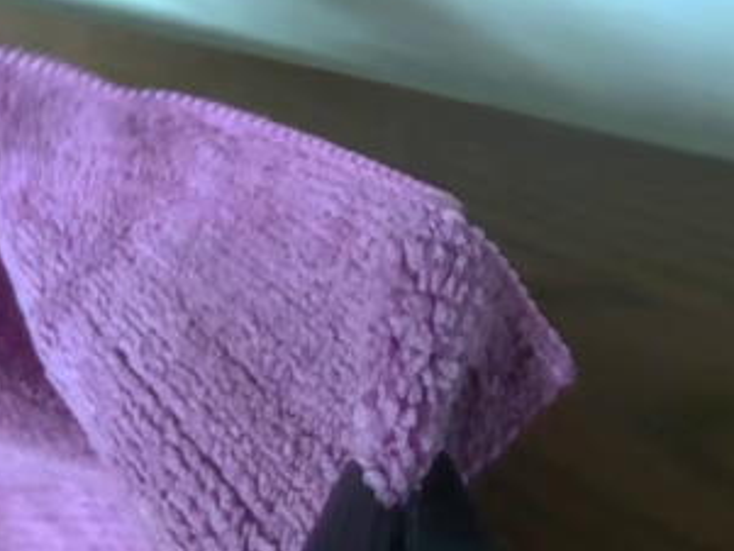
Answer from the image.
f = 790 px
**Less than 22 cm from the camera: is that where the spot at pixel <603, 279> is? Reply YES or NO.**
NO

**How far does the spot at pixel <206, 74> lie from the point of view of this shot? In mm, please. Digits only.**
411

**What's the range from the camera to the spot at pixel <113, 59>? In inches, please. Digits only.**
17.3

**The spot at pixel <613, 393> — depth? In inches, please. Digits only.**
11.2

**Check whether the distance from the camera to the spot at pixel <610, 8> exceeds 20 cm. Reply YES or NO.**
YES

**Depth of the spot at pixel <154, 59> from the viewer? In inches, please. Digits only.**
16.9

